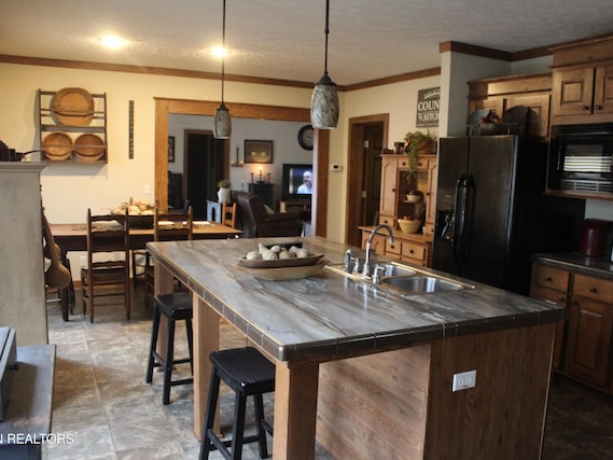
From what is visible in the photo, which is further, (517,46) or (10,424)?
(517,46)

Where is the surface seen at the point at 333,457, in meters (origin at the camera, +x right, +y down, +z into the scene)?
(0.14, 1.16, 2.84)

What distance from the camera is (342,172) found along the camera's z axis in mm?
7681

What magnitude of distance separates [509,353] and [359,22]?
281 cm

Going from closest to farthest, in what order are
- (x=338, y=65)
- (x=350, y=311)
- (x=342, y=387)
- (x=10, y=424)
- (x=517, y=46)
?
(x=10, y=424), (x=350, y=311), (x=342, y=387), (x=517, y=46), (x=338, y=65)

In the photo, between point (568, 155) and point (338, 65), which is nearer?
point (568, 155)

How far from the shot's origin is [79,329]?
189 inches

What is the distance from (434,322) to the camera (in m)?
2.04

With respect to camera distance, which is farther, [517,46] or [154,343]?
[517,46]

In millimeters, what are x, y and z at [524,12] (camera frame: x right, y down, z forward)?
(1449, -1449, 3674)

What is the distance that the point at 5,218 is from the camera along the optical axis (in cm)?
331

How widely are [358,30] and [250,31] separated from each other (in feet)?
2.93

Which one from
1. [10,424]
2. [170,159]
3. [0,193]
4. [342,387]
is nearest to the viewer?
[10,424]

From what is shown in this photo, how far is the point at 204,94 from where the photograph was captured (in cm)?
681

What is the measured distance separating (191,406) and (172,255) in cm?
92

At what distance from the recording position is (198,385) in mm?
2883

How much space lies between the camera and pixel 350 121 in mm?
7534

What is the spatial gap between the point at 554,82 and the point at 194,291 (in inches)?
120

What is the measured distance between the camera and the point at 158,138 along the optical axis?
663 centimetres

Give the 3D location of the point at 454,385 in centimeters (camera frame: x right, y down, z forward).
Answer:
(57, 59, 212)

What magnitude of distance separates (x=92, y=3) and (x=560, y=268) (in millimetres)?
3742

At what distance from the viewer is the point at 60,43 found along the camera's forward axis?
530cm

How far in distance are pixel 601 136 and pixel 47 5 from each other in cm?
395
